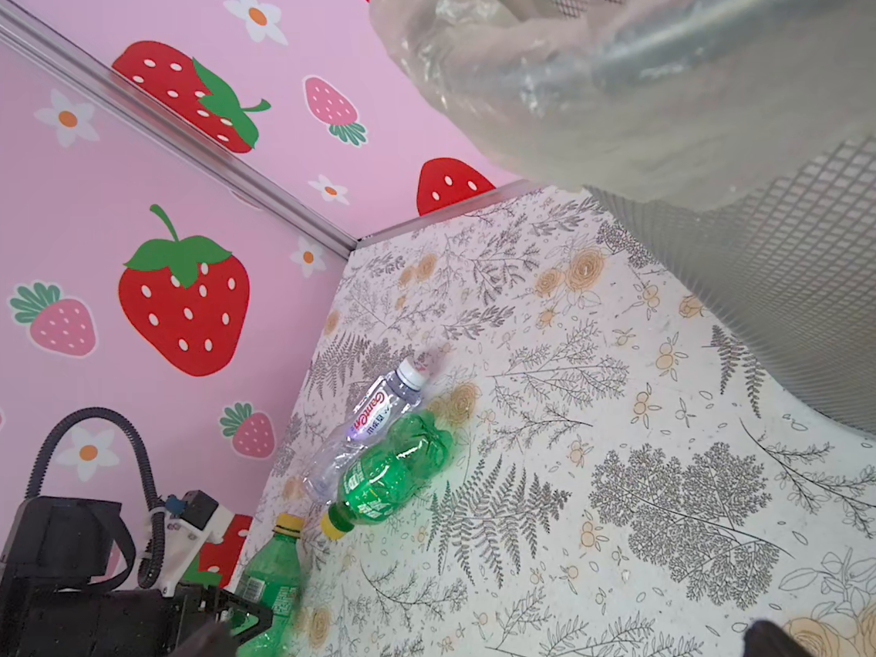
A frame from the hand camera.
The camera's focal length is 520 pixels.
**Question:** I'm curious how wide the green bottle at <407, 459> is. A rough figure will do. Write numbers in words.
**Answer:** two inches

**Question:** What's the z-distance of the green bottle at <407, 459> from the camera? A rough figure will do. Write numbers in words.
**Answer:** nineteen inches

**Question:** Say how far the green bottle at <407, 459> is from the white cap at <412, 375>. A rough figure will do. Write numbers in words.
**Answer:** four inches

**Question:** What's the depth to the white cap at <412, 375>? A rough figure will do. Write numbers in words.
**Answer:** twenty-one inches

